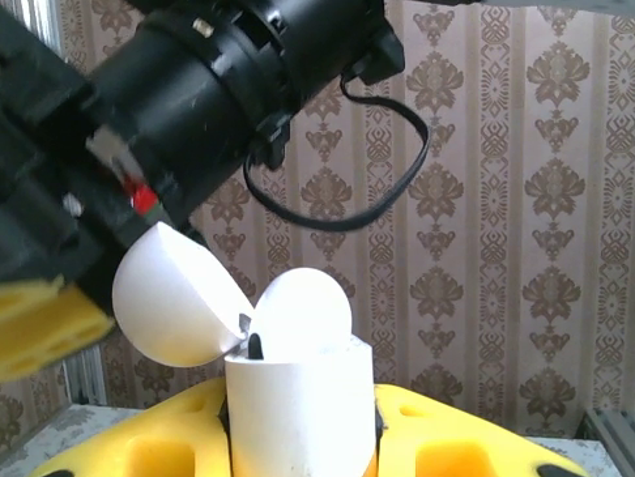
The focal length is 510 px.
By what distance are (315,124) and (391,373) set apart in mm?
354

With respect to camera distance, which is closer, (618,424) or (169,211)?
(169,211)

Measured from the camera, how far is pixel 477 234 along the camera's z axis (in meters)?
0.653

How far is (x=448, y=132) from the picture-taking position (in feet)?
2.083

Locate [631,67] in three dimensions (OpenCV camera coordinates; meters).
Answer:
(0.357, -0.195, 0.585)

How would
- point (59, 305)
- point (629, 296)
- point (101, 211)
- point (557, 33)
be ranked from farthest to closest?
point (629, 296)
point (557, 33)
point (59, 305)
point (101, 211)

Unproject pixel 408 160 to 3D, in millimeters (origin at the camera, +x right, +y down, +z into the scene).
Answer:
(115, -100, 650)

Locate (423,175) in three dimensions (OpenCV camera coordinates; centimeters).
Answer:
(13.4, -8.0, 65.1)

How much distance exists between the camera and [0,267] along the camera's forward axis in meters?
0.110

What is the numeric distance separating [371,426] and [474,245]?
2.021 feet

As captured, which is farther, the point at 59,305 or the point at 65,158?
the point at 59,305

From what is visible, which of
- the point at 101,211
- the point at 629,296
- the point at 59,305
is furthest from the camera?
the point at 629,296

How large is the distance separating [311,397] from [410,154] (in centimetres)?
60.9

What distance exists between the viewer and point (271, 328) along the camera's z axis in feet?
0.231

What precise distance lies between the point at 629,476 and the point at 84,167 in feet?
2.060

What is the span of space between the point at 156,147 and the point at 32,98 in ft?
0.117

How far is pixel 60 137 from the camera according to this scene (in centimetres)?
12.5

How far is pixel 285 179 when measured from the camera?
68.3 centimetres

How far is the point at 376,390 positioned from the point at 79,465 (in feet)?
0.152

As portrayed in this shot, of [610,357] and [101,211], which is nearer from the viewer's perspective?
[101,211]

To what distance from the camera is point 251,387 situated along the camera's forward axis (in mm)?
65

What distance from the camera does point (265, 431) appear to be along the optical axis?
64 mm

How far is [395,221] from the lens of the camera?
2.194 ft
